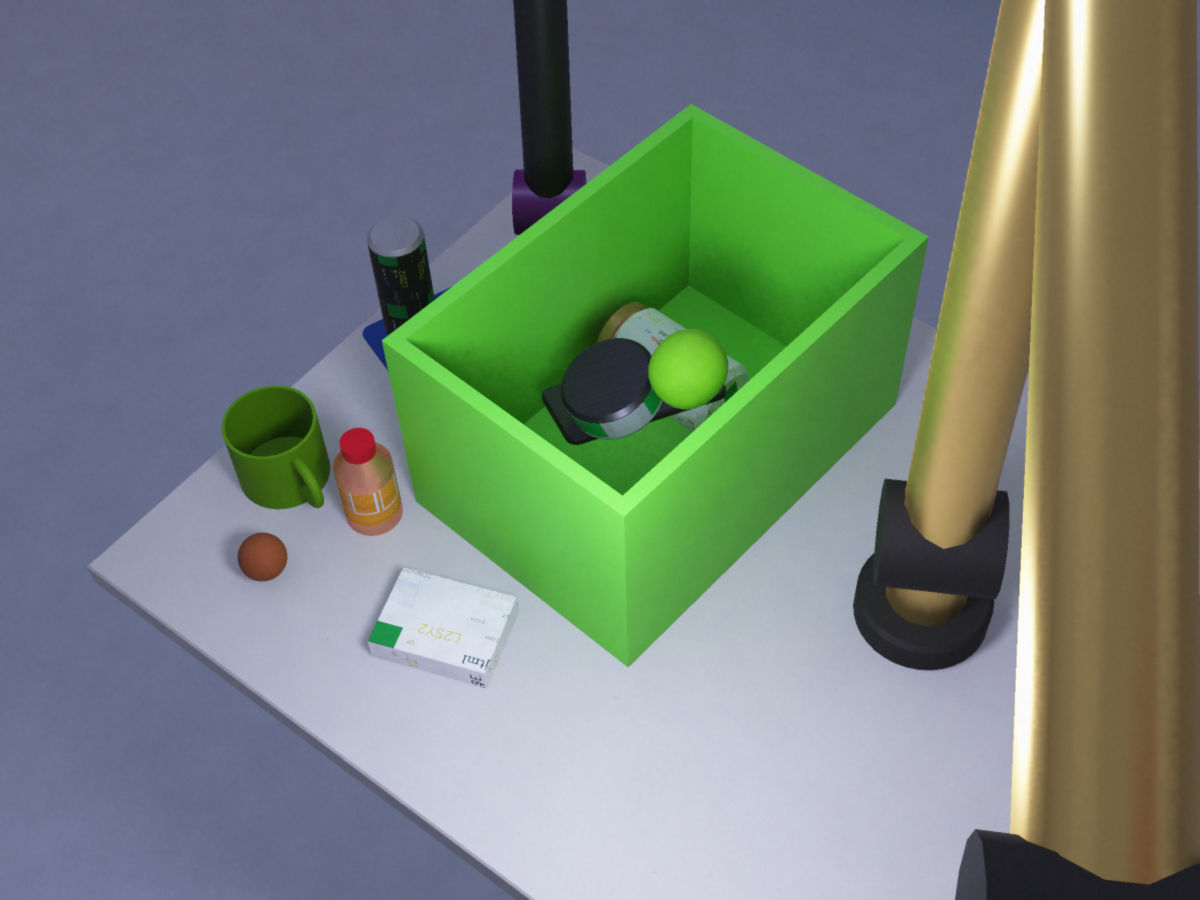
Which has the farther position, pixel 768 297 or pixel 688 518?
pixel 768 297

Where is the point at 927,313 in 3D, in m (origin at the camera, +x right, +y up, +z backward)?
(0.516, 0.215, -2.428)

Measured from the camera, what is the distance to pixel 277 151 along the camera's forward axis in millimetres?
2705

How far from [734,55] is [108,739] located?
163.7cm

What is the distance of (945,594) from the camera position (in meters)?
1.231

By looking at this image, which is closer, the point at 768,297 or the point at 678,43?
the point at 768,297

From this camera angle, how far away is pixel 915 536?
1.185 meters

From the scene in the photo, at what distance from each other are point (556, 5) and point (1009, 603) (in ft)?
2.106

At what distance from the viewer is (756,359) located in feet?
4.898

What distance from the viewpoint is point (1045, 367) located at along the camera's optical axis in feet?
2.038

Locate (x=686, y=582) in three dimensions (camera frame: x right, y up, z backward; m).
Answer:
(0.072, -0.111, -1.289)

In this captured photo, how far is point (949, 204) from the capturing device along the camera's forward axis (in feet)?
8.451

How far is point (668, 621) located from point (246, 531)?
39.3 centimetres

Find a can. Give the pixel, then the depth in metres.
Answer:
[400, 269], 1.426 metres

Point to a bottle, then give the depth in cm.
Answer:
(367, 483), 132.4 cm

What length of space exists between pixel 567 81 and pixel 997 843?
969 millimetres

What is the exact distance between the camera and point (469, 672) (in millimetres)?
1270

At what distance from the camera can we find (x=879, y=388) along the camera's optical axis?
139.7cm

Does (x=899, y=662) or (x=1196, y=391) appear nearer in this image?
(x=1196, y=391)
